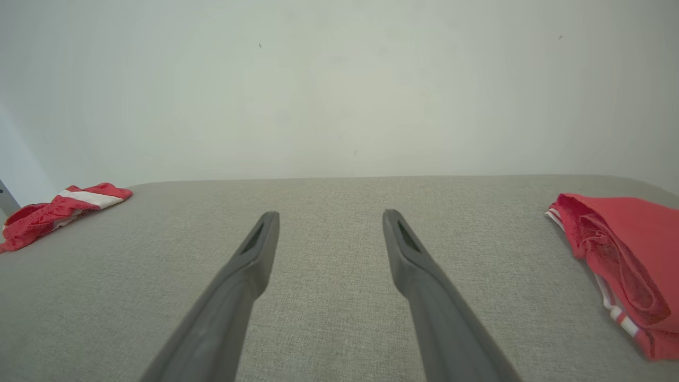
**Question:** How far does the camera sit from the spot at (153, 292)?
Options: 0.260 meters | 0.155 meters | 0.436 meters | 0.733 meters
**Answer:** 0.260 meters

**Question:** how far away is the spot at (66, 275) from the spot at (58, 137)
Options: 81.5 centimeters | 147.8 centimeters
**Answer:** 81.5 centimeters

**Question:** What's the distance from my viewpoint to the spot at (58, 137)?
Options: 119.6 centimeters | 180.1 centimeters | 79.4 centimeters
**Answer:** 79.4 centimeters

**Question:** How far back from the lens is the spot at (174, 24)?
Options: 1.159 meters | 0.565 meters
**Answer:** 0.565 meters

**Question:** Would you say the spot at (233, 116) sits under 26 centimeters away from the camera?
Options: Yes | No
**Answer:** No

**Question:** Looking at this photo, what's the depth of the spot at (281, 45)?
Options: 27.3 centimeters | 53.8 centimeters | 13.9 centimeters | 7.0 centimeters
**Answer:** 53.8 centimeters

